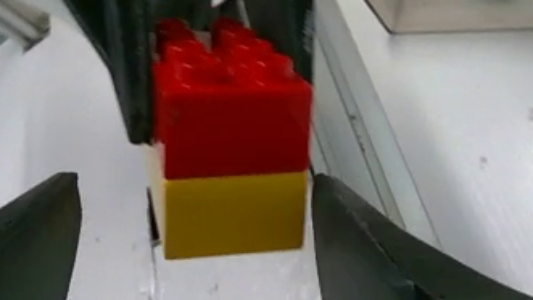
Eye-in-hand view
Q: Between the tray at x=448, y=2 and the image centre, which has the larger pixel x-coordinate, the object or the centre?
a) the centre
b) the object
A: b
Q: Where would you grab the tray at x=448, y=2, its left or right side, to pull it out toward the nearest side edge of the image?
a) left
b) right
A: b
